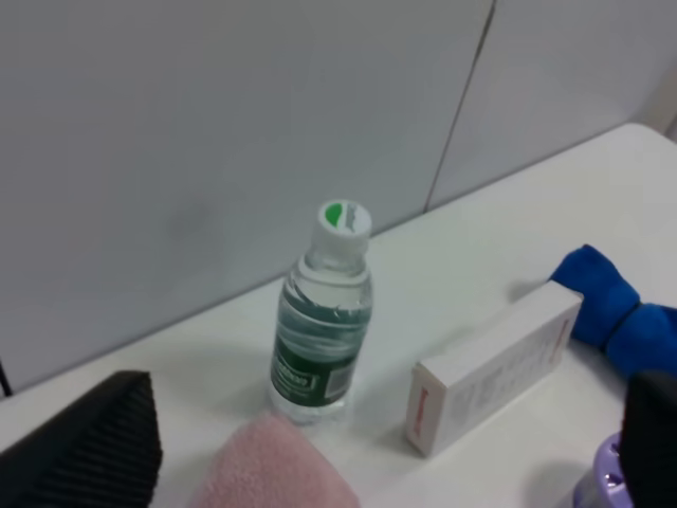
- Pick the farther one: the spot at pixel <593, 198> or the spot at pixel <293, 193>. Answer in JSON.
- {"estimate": "spot at pixel <593, 198>"}
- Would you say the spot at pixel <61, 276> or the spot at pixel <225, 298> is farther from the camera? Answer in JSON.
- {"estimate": "spot at pixel <225, 298>"}
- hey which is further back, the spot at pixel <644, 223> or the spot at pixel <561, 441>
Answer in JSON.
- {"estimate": "spot at pixel <644, 223>"}
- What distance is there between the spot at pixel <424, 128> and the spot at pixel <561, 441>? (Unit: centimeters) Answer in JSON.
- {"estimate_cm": 27}
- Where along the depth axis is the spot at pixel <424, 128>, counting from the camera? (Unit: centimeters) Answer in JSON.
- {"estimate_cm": 55}
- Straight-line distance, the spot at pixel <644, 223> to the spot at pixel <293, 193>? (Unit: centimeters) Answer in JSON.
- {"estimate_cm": 41}
